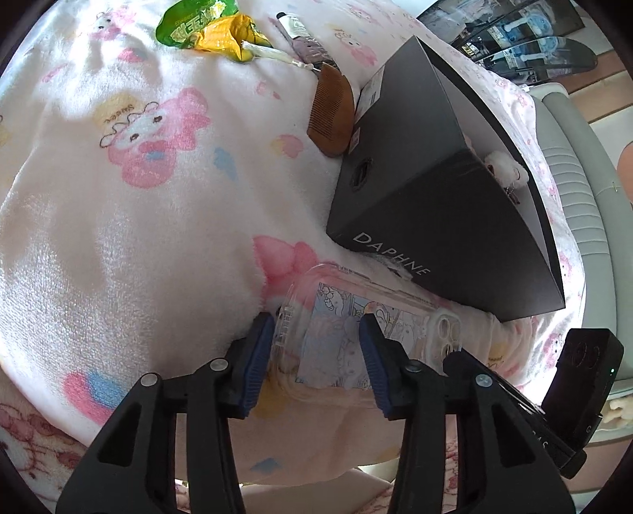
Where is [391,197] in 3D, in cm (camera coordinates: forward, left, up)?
(11.5, -3.9, 3.1)

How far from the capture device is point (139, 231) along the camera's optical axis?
0.08 metres

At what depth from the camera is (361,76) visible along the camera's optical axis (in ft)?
0.79

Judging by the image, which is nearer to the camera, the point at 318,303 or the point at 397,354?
the point at 397,354

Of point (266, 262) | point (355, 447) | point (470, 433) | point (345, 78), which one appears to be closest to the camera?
point (470, 433)

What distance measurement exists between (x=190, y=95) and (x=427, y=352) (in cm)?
23.9

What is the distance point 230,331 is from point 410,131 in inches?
5.37

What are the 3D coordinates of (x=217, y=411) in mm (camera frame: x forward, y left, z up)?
(55, 27, -43)

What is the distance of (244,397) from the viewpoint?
65 millimetres

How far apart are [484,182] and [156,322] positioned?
0.15 m

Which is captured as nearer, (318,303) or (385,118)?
(318,303)

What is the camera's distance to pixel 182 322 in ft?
0.27

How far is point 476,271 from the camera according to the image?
0.16 meters

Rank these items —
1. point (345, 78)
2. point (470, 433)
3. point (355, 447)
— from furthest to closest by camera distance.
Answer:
1. point (345, 78)
2. point (355, 447)
3. point (470, 433)

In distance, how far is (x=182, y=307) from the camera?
0.08m

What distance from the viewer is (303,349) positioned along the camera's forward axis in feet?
0.36

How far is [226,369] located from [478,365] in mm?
151

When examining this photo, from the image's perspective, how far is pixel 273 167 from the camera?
0.460ft

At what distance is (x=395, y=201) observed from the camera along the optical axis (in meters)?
0.12

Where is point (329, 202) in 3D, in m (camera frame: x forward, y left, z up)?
(0.172, -0.011, 0.040)

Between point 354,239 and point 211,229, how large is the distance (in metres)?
0.09

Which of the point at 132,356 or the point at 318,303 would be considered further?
the point at 318,303

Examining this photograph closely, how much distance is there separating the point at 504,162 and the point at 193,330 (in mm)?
373
